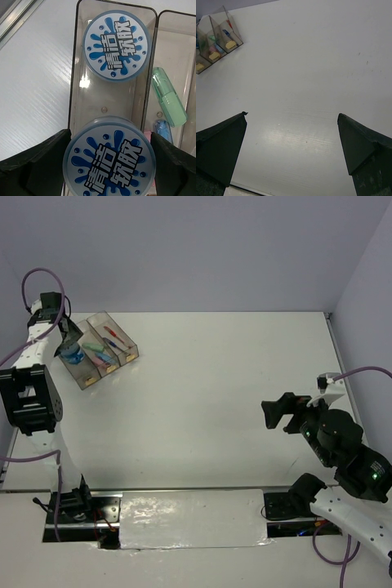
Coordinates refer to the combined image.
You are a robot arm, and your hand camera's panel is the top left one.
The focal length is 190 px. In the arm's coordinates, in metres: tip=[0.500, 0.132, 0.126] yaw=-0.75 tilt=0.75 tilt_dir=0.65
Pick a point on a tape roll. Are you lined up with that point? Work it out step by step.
Tape roll: at (109, 164)
Spot straight below the gripper: (110, 135)
Error right in the picture ≈ -0.005 m
Error up in the picture ≈ -0.008 m
Picture right, in the arm's axes = (cos(yaw), sin(yaw)) = (cos(-0.75), sin(-0.75)) = (0.732, -0.682)
Picture up, in the arm's axes = (-sin(yaw), cos(yaw)) = (0.682, 0.732)
Move = error right × picture right + error up × picture up = -0.005 × (0.732, -0.682) + (-0.008) × (0.682, 0.732) = (-0.009, -0.002) m
New position = tip + move = (0.500, 0.132) + (-0.009, -0.002) = (0.491, 0.130) m
Distance to move = √((-0.009)² + (-0.002)²) = 0.009 m
Lined up (within 0.02 m)? 0.009 < 0.02, so yes
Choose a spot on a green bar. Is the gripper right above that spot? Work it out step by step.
Green bar: at (168, 97)
Spot straight below the gripper: (110, 135)
Error right in the picture ≈ 0.088 m
Error up in the picture ≈ 0.026 m
Picture right, in the arm's axes = (cos(yaw), sin(yaw)) = (cos(-0.75), sin(-0.75)) = (0.732, -0.682)
Picture up, in the arm's axes = (-sin(yaw), cos(yaw)) = (0.682, 0.732)
Move = error right × picture right + error up × picture up = 0.088 × (0.732, -0.682) + 0.026 × (0.682, 0.732) = (0.082, -0.041) m
New position = tip + move = (0.500, 0.132) + (0.082, -0.041) = (0.582, 0.091) m
Distance to move = √(0.082² + (-0.041)²) = 0.092 m
Lined up (within 0.02 m)? 0.092 ≥ 0.02, so no
